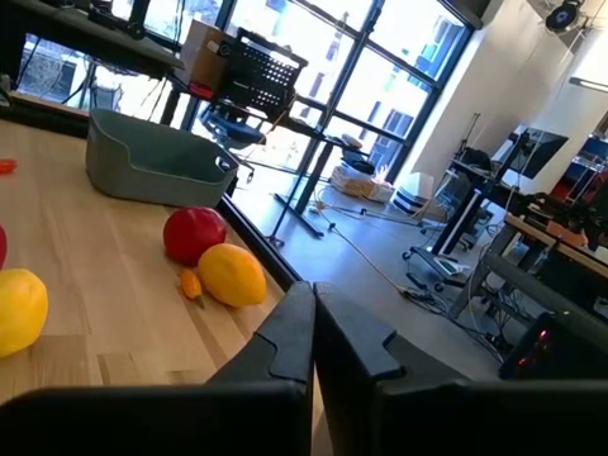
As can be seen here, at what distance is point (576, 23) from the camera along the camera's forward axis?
16.339 feet

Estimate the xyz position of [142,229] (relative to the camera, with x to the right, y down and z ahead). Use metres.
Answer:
(-0.192, 0.002, 0.476)

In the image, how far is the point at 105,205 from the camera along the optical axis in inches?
19.29

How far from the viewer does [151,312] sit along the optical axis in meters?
0.35

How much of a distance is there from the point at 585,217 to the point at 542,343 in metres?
0.95

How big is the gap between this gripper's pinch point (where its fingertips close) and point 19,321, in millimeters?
225

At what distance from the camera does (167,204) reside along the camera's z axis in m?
0.56

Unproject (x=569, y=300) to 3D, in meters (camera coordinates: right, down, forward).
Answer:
(1.585, 0.438, 2.538)

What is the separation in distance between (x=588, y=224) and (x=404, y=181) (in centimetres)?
302.1

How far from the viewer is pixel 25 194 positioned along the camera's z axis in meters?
0.43

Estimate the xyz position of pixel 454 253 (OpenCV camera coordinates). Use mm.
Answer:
(1600, 280, 4499)

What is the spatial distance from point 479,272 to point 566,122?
314.4 cm

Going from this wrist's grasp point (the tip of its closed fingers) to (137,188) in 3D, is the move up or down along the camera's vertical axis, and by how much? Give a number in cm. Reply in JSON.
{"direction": "up", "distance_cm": 7.1}

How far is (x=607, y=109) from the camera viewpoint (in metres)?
4.84

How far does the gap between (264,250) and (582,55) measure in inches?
236.78

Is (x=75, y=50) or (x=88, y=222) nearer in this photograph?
(x=88, y=222)

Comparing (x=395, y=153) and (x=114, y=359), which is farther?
(x=395, y=153)

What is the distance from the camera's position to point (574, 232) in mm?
2816

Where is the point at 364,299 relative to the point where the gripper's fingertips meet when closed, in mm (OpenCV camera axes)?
(397, 465, 2694)

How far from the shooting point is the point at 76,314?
0.31m

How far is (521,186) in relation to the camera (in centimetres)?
348.0

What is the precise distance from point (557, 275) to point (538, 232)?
1.000ft

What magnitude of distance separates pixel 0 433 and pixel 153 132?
654 mm

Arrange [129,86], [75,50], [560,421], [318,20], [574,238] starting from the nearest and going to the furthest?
[560,421] → [75,50] → [574,238] → [129,86] → [318,20]

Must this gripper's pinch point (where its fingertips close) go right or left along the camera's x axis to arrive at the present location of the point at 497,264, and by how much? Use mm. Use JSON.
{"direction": "right", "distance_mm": 1301}

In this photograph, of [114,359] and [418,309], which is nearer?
[114,359]

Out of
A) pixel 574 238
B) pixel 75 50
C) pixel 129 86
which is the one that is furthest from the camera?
pixel 129 86
